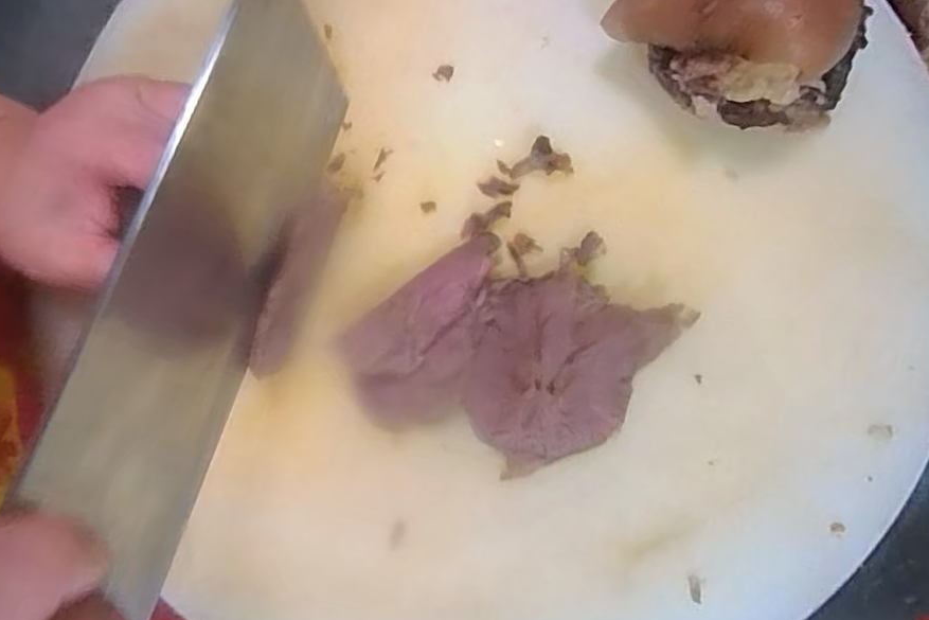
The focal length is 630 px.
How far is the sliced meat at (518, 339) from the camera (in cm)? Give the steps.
Edge pixels: (342, 353), (694, 315)
True span ≈ 13.2 cm
Span in pixels = √((694 − 342)² + (353 − 315)²) = 354 px
Depth = focal length × true span ÷ span in pixels = 630 × 13.2 ÷ 354 = 23.5 cm
